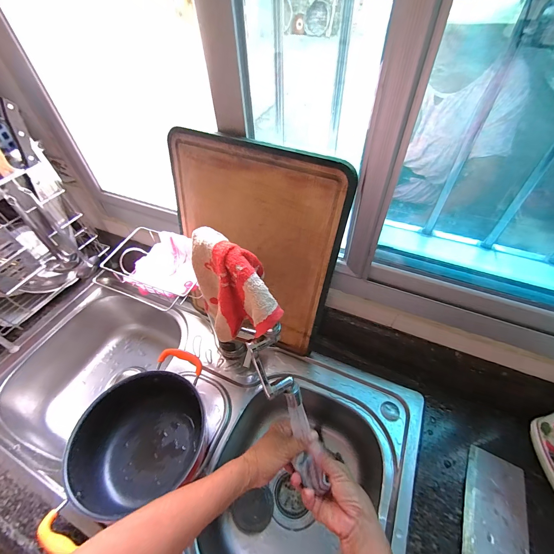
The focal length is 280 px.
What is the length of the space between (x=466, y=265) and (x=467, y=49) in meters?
0.48

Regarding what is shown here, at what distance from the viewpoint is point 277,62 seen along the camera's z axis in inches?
21.72

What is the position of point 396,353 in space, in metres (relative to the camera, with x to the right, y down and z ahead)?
(0.236, 0.151, 0.560)

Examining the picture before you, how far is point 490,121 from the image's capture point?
2.230 feet

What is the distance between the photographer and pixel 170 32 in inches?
25.09

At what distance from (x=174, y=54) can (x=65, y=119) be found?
0.30 m

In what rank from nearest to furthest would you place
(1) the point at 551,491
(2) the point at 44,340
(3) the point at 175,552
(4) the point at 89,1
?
(3) the point at 175,552
(1) the point at 551,491
(4) the point at 89,1
(2) the point at 44,340

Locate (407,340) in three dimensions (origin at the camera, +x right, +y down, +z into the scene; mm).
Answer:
(248, 122, 538)

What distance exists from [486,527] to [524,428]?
0.575 feet

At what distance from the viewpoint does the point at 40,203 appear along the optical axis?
551 millimetres

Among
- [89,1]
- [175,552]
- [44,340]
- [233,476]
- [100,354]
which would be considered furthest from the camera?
[100,354]

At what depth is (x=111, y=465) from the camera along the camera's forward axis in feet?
1.57

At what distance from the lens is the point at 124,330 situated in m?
0.83

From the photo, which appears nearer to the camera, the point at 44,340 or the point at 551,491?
the point at 551,491

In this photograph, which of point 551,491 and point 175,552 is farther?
point 551,491

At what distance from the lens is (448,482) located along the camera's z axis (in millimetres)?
459

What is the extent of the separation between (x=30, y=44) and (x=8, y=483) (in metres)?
0.72

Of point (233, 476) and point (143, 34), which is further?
point (143, 34)

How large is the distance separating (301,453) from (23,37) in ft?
2.54

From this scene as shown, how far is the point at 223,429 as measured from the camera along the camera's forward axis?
537mm

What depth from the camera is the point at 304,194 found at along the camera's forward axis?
40.0cm

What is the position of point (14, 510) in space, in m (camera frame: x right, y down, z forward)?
(-0.414, 0.368, 0.446)

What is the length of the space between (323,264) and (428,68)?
26.2cm
